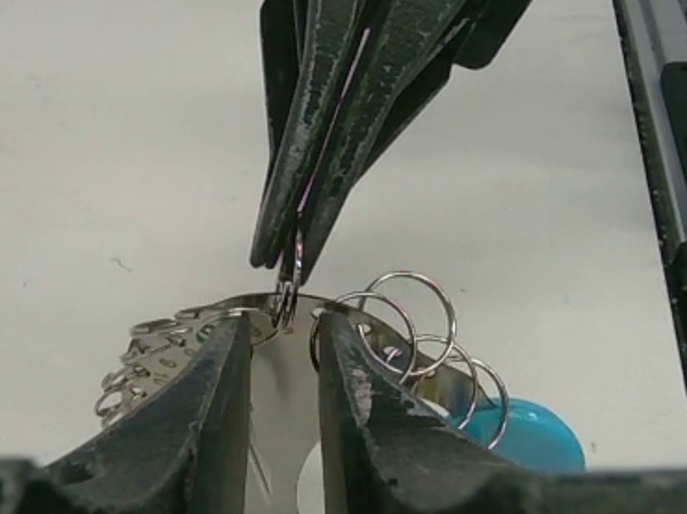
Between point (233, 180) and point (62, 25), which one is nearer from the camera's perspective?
point (233, 180)

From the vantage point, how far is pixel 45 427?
352mm

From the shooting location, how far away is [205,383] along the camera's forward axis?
0.337 feet

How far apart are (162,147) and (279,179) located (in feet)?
1.26

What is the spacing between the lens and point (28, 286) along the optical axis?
41.7cm

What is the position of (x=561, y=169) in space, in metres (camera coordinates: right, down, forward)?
(0.137, -0.055, 0.466)

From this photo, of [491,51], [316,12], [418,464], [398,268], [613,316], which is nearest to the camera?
[418,464]

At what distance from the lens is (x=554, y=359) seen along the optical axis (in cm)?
36.8

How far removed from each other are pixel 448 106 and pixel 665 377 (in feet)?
0.80

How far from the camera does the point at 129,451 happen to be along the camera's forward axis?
0.08 m

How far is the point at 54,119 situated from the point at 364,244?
27.3 centimetres

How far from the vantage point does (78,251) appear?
0.44m

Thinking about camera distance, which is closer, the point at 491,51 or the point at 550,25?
the point at 491,51

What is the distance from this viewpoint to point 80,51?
1.986 ft

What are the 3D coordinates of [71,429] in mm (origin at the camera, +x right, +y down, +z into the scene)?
(-134, 85, 350)

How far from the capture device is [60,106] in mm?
547

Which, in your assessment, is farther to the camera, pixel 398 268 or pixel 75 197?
pixel 75 197

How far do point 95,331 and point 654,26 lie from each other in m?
0.48

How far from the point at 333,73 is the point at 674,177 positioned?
14.76 inches

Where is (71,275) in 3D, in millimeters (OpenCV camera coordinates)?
(-163, 11, 422)

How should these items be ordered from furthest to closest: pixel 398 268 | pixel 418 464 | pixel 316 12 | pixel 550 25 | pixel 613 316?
pixel 550 25, pixel 398 268, pixel 613 316, pixel 316 12, pixel 418 464

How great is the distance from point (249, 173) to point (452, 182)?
0.13 metres

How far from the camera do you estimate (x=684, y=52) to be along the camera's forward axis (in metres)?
0.55
